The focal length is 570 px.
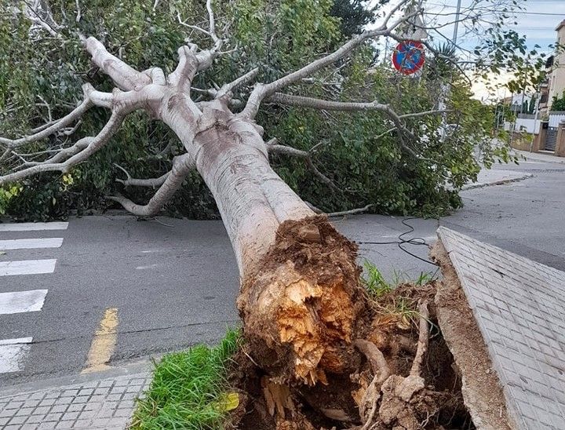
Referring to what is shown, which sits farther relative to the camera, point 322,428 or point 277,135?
point 277,135

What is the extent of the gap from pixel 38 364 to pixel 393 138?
21.2 feet

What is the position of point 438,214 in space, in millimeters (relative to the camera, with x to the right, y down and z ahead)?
(2697, -7, 9883)

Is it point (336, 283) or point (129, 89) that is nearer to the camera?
point (336, 283)

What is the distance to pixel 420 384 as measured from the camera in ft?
6.86

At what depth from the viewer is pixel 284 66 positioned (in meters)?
8.14

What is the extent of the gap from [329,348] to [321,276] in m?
0.30

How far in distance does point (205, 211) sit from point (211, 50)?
8.84 ft

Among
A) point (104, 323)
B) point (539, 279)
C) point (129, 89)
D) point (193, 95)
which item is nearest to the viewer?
point (539, 279)

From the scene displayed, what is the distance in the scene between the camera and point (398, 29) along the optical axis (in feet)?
26.4

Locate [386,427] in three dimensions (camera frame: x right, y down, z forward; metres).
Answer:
(0.37, 0.76, 2.04)

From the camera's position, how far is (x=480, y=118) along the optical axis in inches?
333

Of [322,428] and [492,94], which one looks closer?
[322,428]

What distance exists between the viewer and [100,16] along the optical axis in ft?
26.2

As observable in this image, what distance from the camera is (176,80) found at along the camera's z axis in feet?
19.3

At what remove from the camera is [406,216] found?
9.84 m

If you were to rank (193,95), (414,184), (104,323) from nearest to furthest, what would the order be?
(104,323)
(193,95)
(414,184)

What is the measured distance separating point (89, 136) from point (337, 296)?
614 cm

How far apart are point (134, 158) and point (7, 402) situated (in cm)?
515

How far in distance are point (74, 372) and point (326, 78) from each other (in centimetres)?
594

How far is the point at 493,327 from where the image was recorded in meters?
2.16

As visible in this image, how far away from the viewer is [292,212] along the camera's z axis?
9.76ft

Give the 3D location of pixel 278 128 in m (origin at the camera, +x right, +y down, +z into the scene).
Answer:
(-0.05, -1.28, 8.45)
